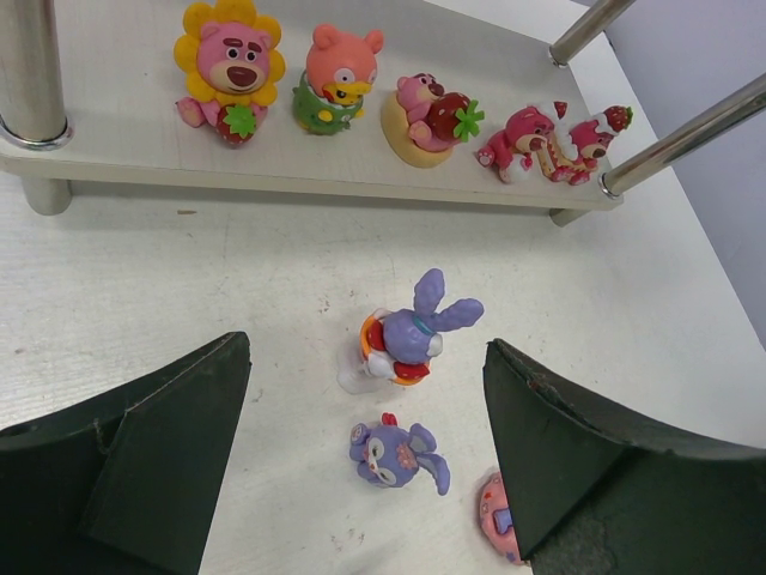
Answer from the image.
Which way must you shift to be aligned with the shelf leg at pixel column 49, row 197: left or right?
Answer: left
Please report the distance between the fingertips and the lilac bunny at pixel column 411, row 330. Use millimeters. Digits only.
Answer: 124
